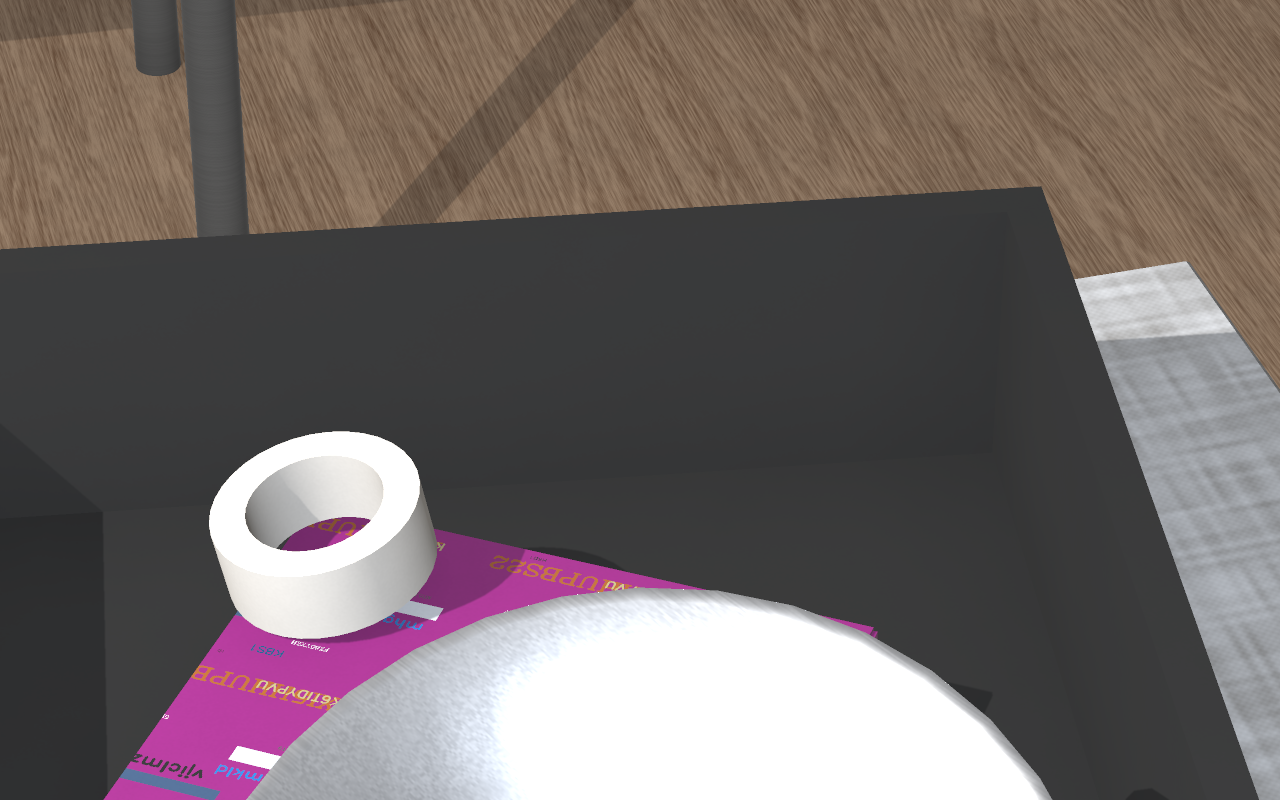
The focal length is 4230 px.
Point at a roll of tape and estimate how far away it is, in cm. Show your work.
Pixel: (337, 571)
Edge pixels: (220, 563), (426, 506)
Size in pixels = sqrt((426 - 220)^2 + (563 - 506)^2) = 214 px
Actual size ≈ 4.7 cm
Distance = focal length * actual size / size in pixels = 4230 * 4.7 / 214 = 92.9 cm
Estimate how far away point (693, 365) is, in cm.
103.6
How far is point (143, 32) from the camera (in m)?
2.62
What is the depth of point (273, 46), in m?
2.66
